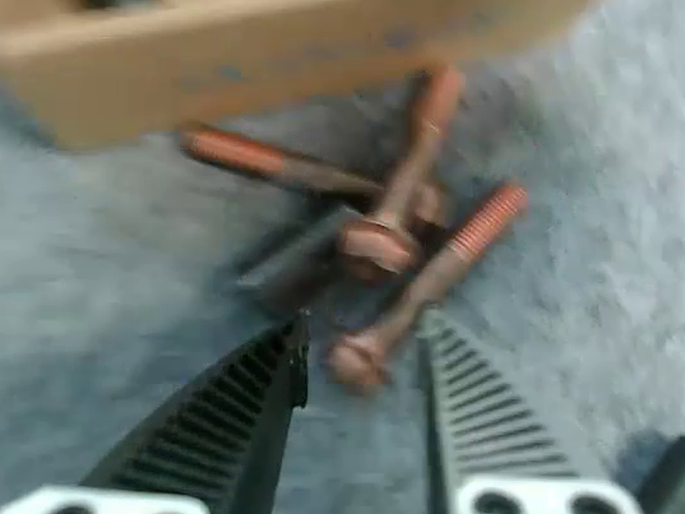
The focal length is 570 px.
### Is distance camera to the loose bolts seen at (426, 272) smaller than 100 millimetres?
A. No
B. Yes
A

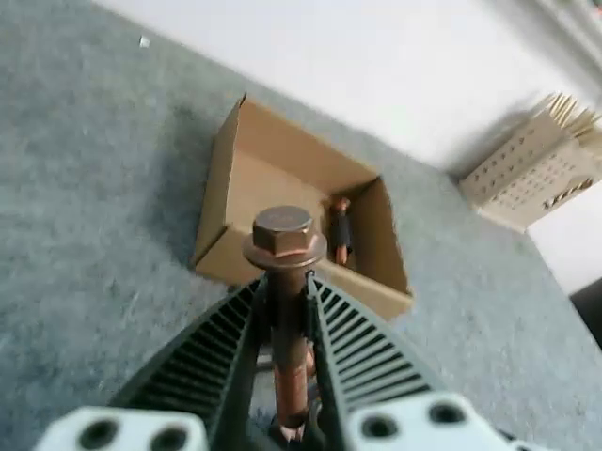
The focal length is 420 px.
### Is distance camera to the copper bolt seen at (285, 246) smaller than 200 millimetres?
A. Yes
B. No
A

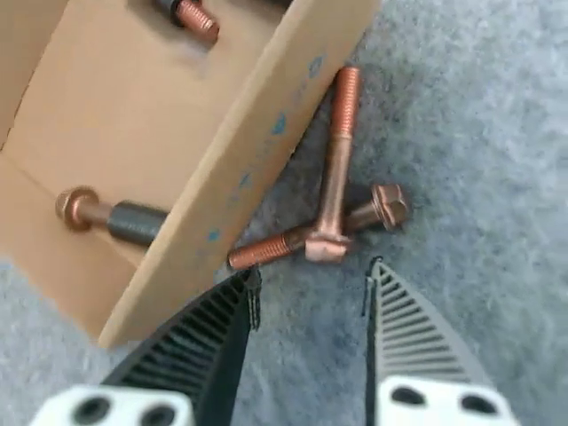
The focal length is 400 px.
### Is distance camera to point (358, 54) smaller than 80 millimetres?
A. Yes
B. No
B

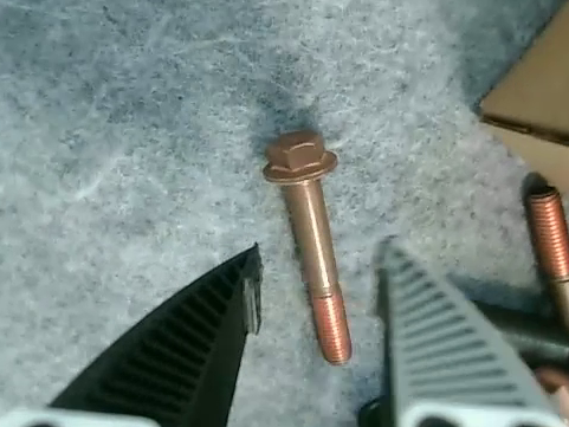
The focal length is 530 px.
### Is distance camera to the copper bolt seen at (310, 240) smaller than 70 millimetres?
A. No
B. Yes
A

